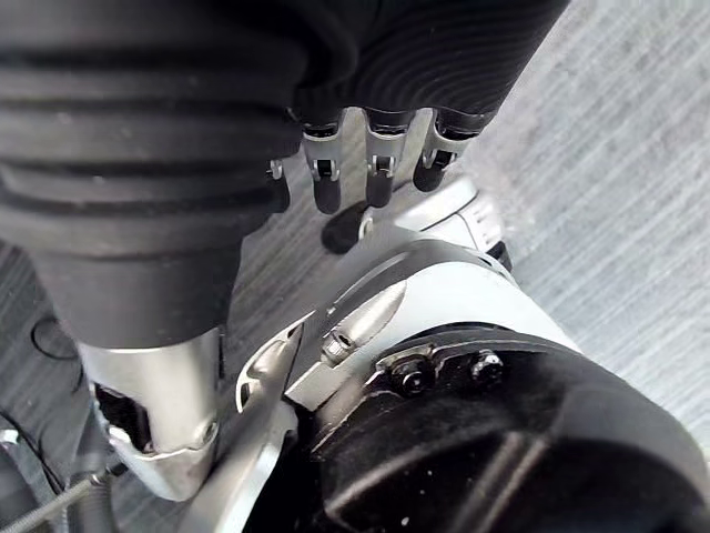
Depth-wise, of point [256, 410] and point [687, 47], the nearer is point [256, 410].
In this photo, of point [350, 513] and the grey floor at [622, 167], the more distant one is the grey floor at [622, 167].
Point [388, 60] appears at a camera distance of 7.4 centimeters.
